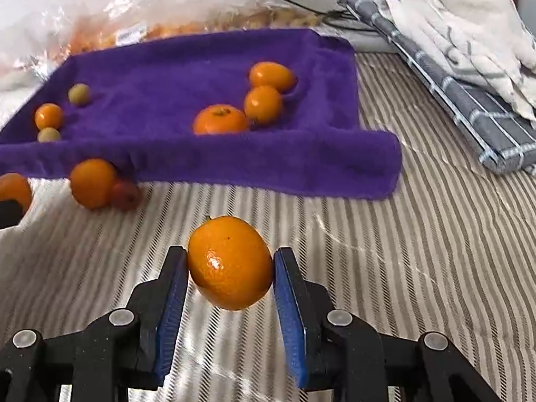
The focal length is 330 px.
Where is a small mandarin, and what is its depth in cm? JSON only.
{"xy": [230, 263], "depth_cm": 10.6}
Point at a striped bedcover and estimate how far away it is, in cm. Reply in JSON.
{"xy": [435, 263], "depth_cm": 16.2}
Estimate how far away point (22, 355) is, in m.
0.055
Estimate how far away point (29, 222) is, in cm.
23.8
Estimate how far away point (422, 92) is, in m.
0.289
